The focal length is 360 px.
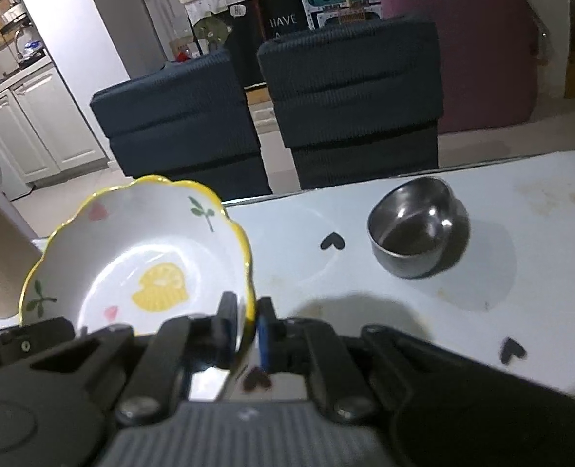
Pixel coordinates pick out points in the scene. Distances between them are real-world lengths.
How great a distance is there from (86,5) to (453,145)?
198.2 centimetres

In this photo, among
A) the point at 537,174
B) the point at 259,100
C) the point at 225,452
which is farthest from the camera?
the point at 259,100

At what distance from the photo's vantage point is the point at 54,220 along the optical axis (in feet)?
6.254

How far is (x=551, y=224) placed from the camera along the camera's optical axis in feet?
1.125

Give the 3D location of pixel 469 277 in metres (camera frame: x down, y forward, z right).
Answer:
(0.046, 0.333, 0.185)

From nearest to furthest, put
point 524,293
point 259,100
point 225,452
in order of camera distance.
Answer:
1. point 225,452
2. point 524,293
3. point 259,100

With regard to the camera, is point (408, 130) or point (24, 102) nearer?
point (408, 130)

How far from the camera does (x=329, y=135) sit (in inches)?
30.53

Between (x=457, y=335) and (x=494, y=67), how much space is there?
5.521ft

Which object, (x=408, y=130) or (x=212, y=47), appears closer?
(x=408, y=130)

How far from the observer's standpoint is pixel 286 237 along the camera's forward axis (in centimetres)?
42.8

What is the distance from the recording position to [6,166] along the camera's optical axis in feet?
6.811

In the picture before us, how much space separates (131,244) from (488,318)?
1.014 feet

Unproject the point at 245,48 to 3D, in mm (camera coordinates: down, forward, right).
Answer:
(-960, 1696, -203)

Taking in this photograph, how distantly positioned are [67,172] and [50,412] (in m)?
2.660

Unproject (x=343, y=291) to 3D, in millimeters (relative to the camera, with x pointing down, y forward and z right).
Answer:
(59, 362, 57)

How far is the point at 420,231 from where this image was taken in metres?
0.368

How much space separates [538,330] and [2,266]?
0.648m

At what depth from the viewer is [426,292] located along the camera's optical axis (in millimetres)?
336

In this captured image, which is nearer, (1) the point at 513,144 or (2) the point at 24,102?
(1) the point at 513,144

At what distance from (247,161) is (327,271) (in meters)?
0.528

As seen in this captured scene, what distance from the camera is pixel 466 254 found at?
352mm

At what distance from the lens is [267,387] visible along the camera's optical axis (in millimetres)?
308
